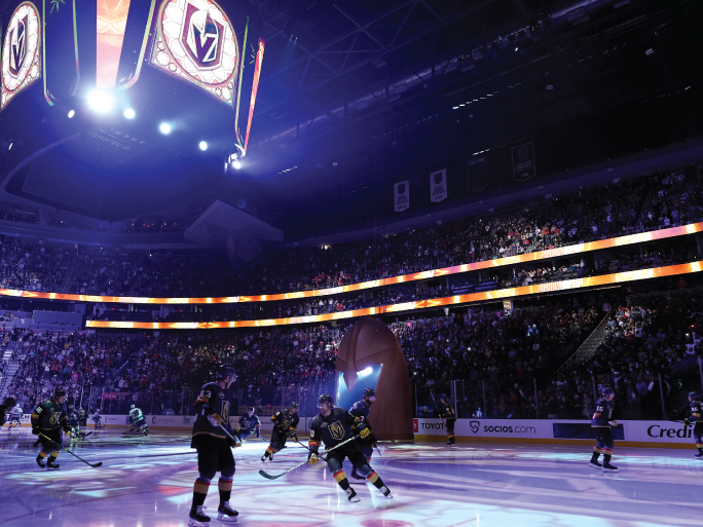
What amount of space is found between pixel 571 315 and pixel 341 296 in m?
16.4

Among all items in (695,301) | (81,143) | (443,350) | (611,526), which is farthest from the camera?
(443,350)

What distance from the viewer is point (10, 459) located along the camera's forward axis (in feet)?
41.1

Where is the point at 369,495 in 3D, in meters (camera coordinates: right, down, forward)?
(0.26, 3.57, 8.29)

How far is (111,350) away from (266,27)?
26.7 m

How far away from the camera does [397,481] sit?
397 inches

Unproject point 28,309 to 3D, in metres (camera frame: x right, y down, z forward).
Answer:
(-25.20, 3.62, 39.90)

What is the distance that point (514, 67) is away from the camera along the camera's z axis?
21700mm

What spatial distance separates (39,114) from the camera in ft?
31.3

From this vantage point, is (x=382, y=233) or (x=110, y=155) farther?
(x=382, y=233)

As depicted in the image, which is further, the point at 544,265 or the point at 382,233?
the point at 382,233

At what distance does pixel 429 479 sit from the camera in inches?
409

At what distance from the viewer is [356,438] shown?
829 cm

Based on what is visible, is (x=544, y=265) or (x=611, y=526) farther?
(x=544, y=265)

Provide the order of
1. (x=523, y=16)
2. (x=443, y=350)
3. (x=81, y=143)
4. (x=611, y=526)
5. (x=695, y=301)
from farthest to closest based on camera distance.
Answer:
(x=443, y=350) > (x=695, y=301) > (x=523, y=16) > (x=81, y=143) > (x=611, y=526)

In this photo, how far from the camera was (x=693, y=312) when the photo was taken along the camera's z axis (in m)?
22.7

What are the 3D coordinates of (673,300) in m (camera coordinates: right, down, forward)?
(13.50, 1.56, 23.86)

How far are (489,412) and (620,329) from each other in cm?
708

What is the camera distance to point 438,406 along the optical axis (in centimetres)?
2300

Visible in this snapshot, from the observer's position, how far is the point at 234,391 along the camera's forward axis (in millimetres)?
30118

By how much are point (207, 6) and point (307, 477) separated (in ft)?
31.5

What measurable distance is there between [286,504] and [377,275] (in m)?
28.6

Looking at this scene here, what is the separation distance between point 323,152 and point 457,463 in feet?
65.2
